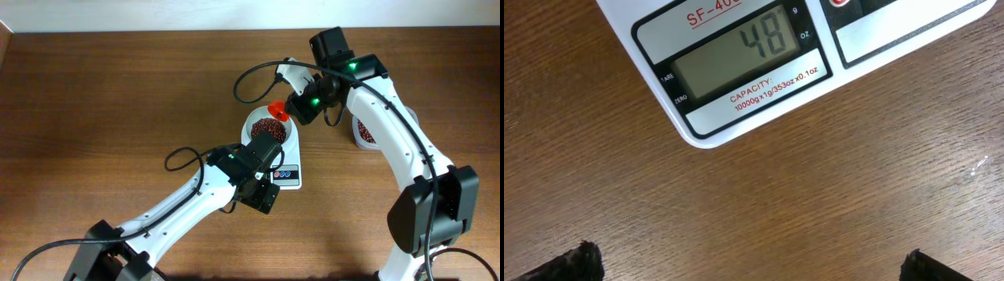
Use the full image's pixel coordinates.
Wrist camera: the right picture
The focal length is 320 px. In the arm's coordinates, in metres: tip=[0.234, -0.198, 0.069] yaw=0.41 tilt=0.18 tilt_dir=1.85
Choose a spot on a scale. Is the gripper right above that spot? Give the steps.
Scale: pixel (736, 49)
Spot straight below the gripper: (753, 175)
Error right in the picture ≈ -0.007 m
Error up in the picture ≈ 0.064 m
Picture right, in the arm's axes = (cos(yaw), sin(yaw)) = (cos(0.41), sin(0.41)) = (0.917, 0.399)
Picture up, in the arm's axes = (-sin(yaw), cos(yaw)) = (-0.399, 0.917)
Move = error right × picture right + error up × picture up = -0.007 × (0.917, 0.399) + 0.064 × (-0.399, 0.917) = (-0.032, 0.056) m
Goal = tip + move = (0.234, -0.198) + (-0.032, 0.056) = (0.202, -0.142) m
Length of the move = √((-0.032)² + 0.056²) = 0.064 m
Lined up (within 0.02 m)? 0.064 ≥ 0.02, so no
